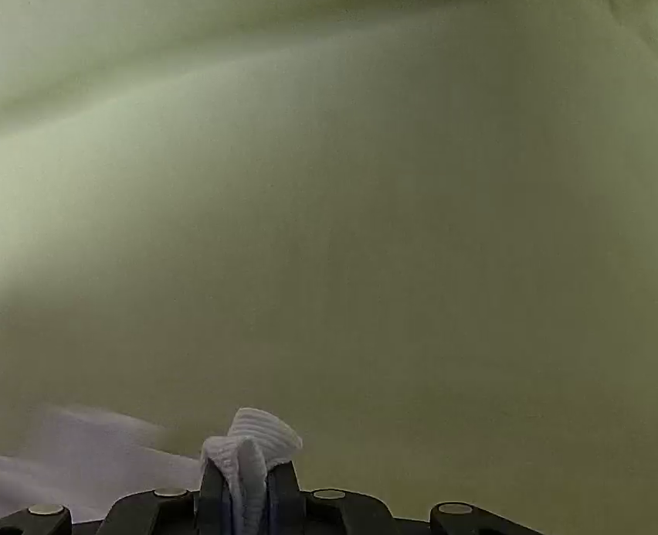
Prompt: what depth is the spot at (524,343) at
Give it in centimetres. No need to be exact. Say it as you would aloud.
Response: twenty-two centimetres

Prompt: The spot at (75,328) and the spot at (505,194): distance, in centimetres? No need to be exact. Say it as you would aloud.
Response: twenty-four centimetres

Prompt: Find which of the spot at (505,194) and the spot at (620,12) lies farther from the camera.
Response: the spot at (620,12)

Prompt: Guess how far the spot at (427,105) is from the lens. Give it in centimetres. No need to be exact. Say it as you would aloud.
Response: thirty-two centimetres

